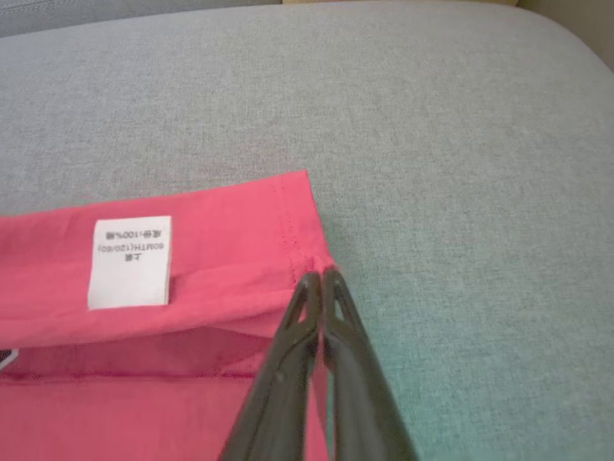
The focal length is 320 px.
[request] What's the range from the camera to the spot at <564, 125>?
[reply] around 214 millimeters
[request] depth of the spot at <439, 424>
[reply] around 128 millimeters
[request] Depth estimate for the spot at <487, 40>, please.
[reply] around 267 millimeters
[request] What depth would a depth sensor at the camera report for the spot at <490, 104>?
[reply] around 219 millimeters
[request] What's the z-distance of the spot at <264, 80> from the camera?
[reply] around 228 millimeters
[request] Compute the depth of the spot at <359, 209> in camera coordinates.
[reply] around 175 millimeters
[request] distance camera the spot at <181, 173>
[reply] around 186 millimeters
[request] How long would a straight line from the spot at <564, 125> to the spot at <181, 173> be?
[reply] around 255 millimeters
